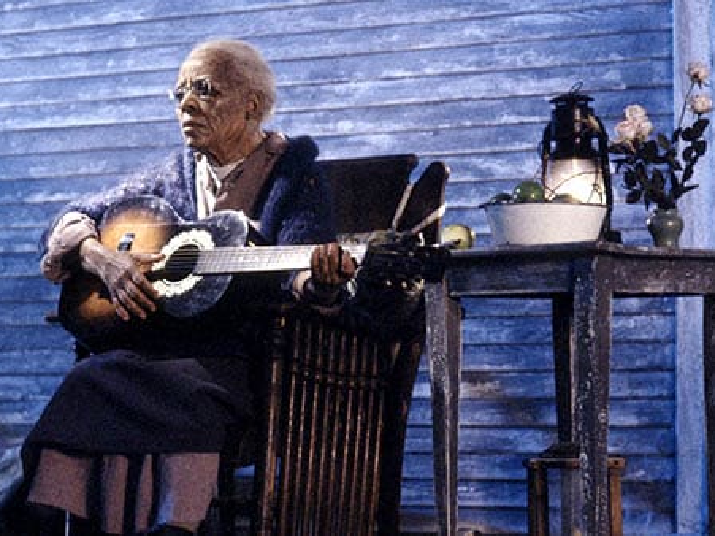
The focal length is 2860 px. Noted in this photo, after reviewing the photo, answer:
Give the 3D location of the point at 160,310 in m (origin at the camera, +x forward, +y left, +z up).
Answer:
(7.43, 0.51, -0.11)

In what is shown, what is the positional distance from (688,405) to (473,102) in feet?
4.69

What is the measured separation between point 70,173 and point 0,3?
857mm

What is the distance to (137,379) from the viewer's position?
23.0ft

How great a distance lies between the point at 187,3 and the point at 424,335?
2984mm

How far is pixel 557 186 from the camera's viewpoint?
23.4 feet

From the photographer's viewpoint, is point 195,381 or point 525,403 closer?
point 195,381

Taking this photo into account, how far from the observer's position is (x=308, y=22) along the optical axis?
997 centimetres

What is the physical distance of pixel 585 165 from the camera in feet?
23.4

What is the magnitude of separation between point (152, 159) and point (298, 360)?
3314 mm

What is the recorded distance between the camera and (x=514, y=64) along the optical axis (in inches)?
368

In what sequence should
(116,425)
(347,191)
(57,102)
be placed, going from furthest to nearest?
1. (57,102)
2. (347,191)
3. (116,425)

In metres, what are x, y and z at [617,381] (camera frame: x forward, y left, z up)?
(8.91, -0.81, -0.35)

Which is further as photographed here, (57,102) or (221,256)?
(57,102)

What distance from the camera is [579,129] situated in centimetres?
723

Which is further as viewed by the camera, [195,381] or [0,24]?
[0,24]

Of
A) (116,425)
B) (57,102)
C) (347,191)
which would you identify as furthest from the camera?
(57,102)

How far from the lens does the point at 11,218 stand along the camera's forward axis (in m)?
10.8

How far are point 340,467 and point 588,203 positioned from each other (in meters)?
1.13

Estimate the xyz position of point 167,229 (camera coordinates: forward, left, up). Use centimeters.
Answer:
(763, 51, 10)

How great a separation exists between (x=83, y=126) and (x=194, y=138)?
8.65 feet

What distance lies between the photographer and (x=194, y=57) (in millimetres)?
8110

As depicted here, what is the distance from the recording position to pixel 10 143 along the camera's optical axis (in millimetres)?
10823
